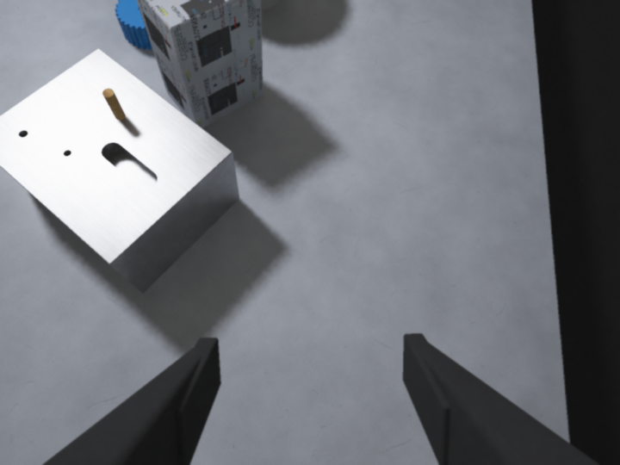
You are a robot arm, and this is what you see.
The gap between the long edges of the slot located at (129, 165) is 1.3 centimeters.
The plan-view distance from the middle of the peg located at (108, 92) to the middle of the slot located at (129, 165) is 3.6 centimeters.
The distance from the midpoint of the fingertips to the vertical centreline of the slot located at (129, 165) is 15.3 centimeters.
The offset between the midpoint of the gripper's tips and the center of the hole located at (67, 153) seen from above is 18.2 centimeters.
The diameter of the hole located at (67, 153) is 0.5 centimeters.
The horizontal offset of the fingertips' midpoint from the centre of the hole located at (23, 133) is 21.1 centimeters.
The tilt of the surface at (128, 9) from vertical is 90°.
